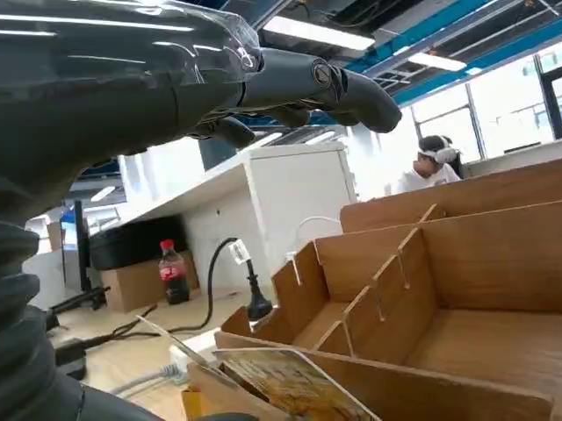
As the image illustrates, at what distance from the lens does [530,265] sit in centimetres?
16.7

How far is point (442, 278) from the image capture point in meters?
0.20

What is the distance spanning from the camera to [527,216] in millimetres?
162

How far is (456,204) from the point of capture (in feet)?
0.70

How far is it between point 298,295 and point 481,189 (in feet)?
0.46

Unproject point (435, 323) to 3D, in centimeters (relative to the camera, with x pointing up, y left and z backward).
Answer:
(-6.2, -8.4, -20.0)

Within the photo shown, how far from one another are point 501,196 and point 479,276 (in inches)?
1.75

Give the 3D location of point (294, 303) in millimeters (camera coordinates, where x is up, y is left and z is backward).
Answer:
(-66, -10, -266)

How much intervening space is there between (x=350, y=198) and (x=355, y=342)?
0.47 m

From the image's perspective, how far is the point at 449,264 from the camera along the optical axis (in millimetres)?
198

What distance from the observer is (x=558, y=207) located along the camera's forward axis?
152mm

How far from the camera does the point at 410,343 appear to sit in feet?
0.63

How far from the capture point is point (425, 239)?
0.20m

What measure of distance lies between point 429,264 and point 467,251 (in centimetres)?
2.4

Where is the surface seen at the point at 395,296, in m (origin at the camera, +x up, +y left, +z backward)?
(-0.044, -0.059, -0.189)

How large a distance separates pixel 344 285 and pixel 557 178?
14.6cm

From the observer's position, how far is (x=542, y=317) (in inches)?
6.59

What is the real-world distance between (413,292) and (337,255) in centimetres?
7.5
